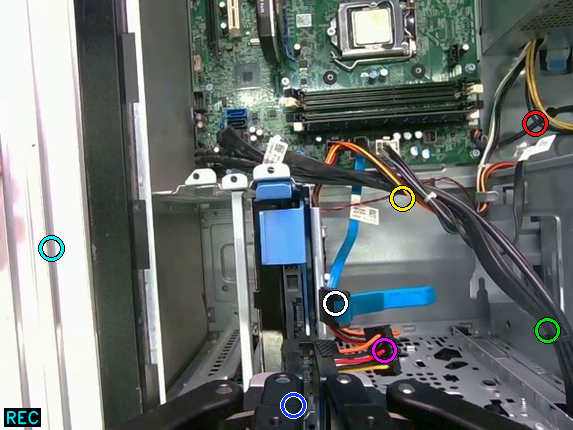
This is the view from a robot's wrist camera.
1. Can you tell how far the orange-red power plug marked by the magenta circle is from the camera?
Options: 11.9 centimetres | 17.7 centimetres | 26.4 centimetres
17.7 centimetres
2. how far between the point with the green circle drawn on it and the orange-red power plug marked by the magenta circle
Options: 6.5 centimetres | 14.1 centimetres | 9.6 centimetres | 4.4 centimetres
9.6 centimetres
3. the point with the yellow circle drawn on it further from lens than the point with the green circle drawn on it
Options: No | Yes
Yes
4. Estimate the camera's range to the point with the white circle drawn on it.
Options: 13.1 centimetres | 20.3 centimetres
13.1 centimetres
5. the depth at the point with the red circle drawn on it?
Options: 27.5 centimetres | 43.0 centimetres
27.5 centimetres
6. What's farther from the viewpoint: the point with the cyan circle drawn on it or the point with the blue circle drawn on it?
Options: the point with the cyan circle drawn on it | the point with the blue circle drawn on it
the point with the cyan circle drawn on it
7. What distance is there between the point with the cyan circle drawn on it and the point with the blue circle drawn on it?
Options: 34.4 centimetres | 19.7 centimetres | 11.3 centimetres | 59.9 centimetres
34.4 centimetres
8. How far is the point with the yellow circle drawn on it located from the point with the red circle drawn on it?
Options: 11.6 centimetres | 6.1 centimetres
11.6 centimetres
